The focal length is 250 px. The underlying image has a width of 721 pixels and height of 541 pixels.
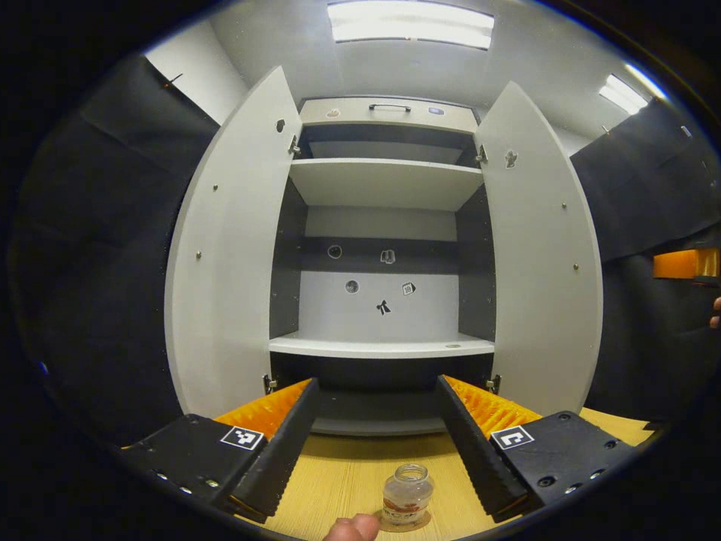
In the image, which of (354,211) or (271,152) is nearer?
(271,152)

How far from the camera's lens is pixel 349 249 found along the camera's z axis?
688 mm

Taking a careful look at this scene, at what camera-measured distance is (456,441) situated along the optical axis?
85mm

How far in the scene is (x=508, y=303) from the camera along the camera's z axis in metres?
0.373

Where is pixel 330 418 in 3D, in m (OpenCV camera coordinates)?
(-0.072, 0.354, 0.416)

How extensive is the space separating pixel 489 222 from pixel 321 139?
1.649ft

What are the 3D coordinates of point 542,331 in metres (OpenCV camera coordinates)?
(0.265, 0.102, 0.267)

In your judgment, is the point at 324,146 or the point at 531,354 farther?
the point at 324,146

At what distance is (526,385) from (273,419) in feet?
1.237

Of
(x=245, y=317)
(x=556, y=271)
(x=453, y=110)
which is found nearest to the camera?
(x=556, y=271)

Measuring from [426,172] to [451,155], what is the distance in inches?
8.04

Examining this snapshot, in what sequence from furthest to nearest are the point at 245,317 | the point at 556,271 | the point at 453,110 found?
1. the point at 453,110
2. the point at 245,317
3. the point at 556,271

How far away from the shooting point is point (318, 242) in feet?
2.267

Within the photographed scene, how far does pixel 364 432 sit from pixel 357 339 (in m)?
0.317

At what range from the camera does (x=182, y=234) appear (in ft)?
0.601

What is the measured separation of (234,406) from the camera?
0.795 feet

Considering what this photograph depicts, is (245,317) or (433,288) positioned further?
(433,288)

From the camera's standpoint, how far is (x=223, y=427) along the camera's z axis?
0.067m

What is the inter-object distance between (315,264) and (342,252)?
85 mm

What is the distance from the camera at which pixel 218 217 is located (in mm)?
245

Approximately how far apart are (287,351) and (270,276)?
0.157 m

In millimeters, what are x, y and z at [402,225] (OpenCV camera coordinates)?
(126, -155, 699)

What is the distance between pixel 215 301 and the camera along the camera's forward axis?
24.6cm
